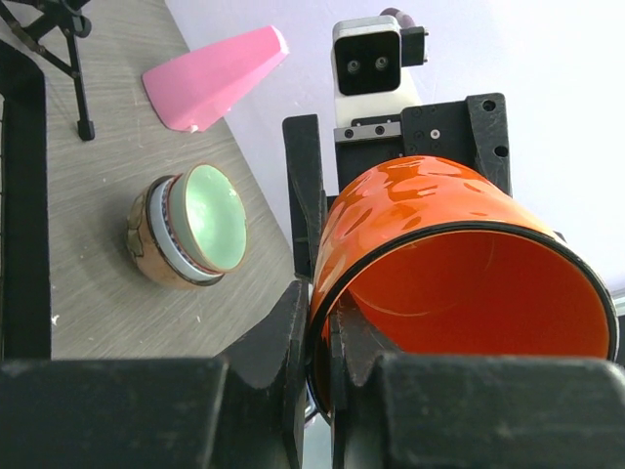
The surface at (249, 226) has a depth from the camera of seventy-three centimetres.
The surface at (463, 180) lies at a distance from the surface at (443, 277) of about five centimetres.
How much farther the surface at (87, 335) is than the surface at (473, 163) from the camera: thirteen centimetres.
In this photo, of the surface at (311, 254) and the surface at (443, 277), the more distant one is the surface at (311, 254).
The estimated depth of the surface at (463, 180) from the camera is thirteen centimetres.
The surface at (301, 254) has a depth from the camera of twenty-six centimetres.
